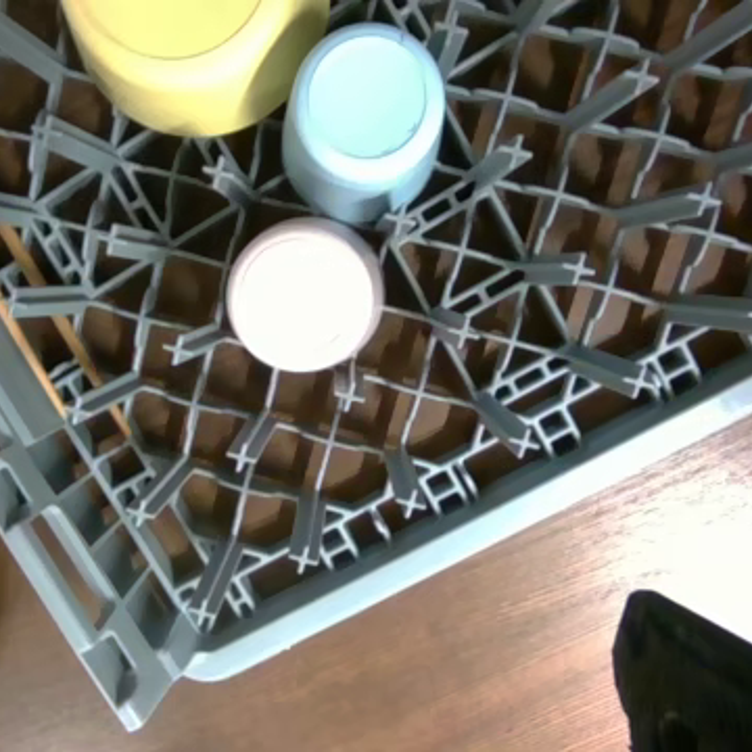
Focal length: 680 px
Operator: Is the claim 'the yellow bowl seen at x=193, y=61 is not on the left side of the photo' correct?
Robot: no
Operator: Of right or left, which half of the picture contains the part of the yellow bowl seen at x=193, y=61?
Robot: left
